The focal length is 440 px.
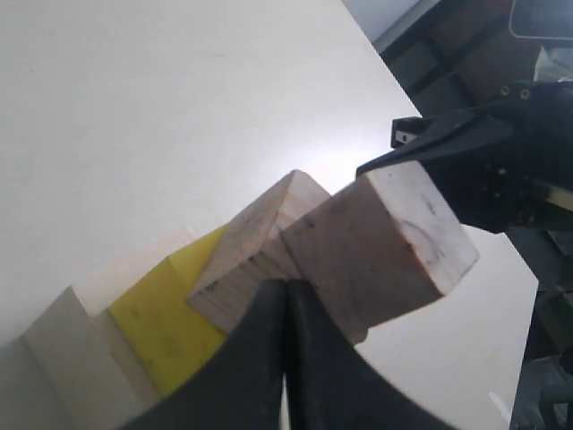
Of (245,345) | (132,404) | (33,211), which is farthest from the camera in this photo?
(33,211)

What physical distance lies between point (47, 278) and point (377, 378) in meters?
0.258

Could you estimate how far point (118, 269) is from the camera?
221 mm

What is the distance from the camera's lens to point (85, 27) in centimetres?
39.8

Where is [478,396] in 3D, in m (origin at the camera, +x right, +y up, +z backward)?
(0.225, -0.234, -0.518)

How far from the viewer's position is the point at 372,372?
75 mm

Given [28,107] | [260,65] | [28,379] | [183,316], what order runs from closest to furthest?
[183,316]
[28,379]
[28,107]
[260,65]

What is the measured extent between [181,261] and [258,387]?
11.2 centimetres

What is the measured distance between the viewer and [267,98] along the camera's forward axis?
53.5 centimetres

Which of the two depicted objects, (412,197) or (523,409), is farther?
(523,409)

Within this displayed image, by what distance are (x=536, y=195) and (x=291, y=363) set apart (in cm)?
16.8

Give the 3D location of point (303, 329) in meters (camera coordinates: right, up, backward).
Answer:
(0.004, -0.027, -0.089)

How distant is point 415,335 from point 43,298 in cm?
38.2

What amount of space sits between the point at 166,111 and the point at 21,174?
148 mm

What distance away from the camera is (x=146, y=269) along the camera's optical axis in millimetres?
231

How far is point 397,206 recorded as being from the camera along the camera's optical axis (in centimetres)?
12.2

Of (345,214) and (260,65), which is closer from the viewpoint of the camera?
(345,214)

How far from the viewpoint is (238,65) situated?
1.738 ft

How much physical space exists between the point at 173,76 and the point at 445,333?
42.9cm

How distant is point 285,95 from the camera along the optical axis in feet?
1.865

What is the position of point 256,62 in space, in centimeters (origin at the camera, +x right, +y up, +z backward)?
(-3.6, 16.9, -56.2)

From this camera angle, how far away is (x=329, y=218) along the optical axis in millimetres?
128
